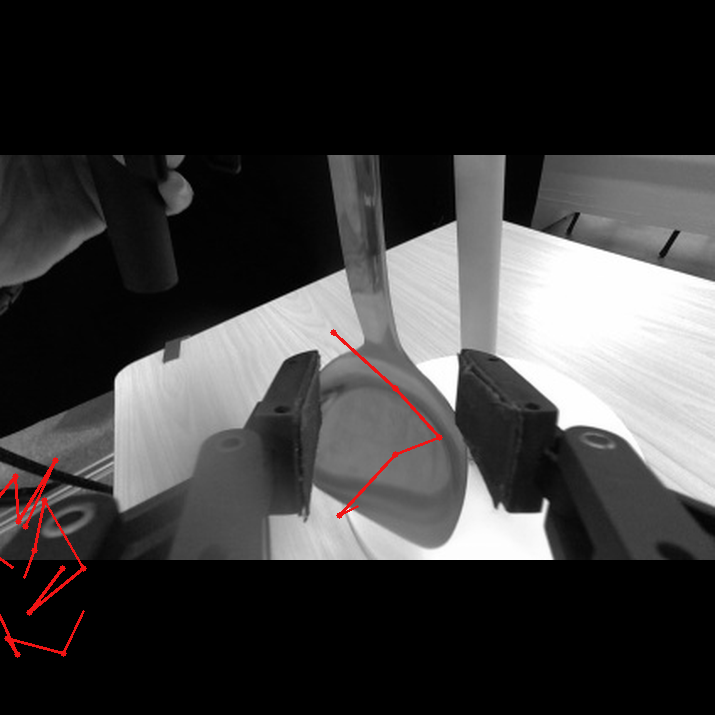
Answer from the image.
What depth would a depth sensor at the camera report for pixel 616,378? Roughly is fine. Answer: Approximately 31 cm.
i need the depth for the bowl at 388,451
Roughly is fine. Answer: Approximately 16 cm.
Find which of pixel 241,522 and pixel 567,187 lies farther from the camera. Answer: Pixel 567,187.
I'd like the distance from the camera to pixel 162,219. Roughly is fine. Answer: Approximately 22 cm.
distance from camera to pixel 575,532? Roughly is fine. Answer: Approximately 6 cm.
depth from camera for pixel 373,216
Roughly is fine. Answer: Approximately 12 cm.
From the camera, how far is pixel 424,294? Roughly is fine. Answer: Approximately 47 cm.
